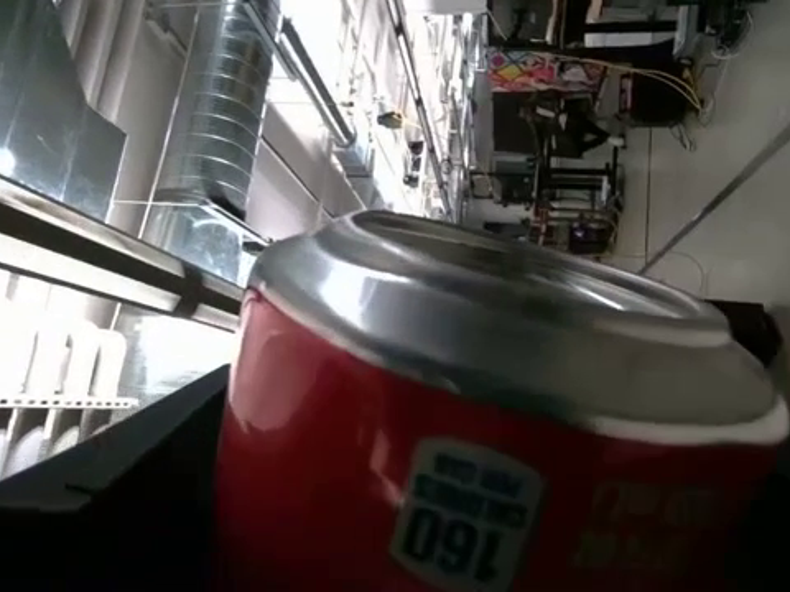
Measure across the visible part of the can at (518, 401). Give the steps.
Physical span ≈ 7.3 cm
Endpoints: (226, 401), (784, 401)
Apparent span = 784 − 226 = 558 px
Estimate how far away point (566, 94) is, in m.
4.58
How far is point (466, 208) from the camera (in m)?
5.50
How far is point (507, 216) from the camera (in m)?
5.38
